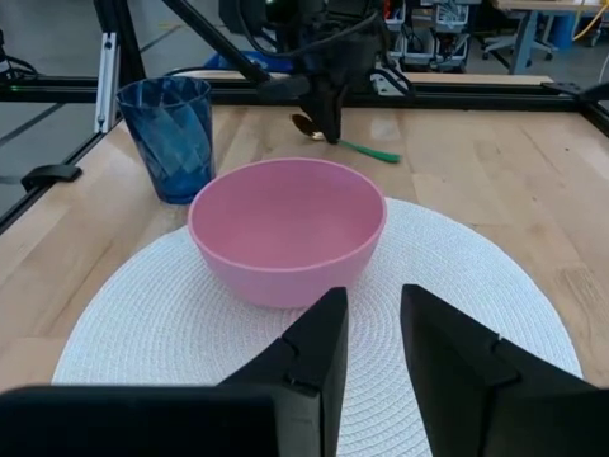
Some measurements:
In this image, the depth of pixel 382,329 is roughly 307 millimeters.
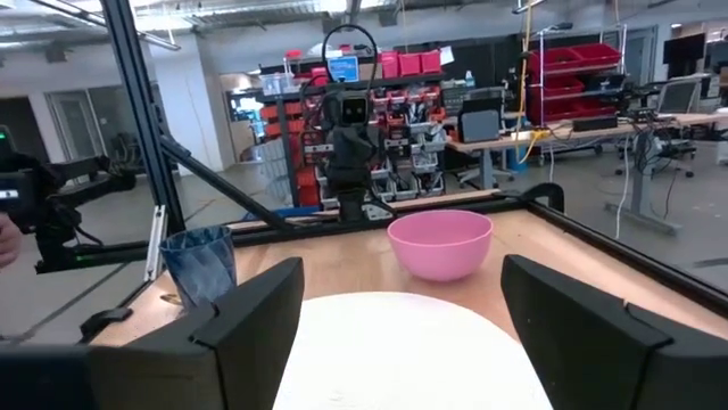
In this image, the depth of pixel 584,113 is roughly 3733 millimeters.
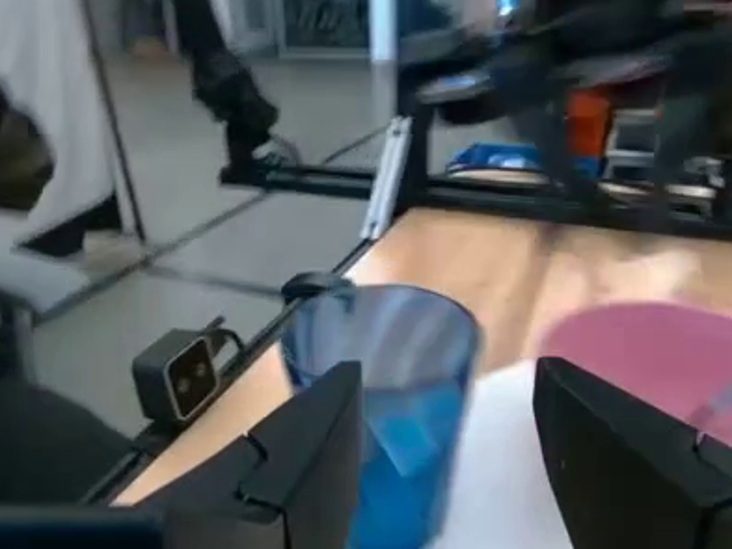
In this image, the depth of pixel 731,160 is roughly 607 millimeters.
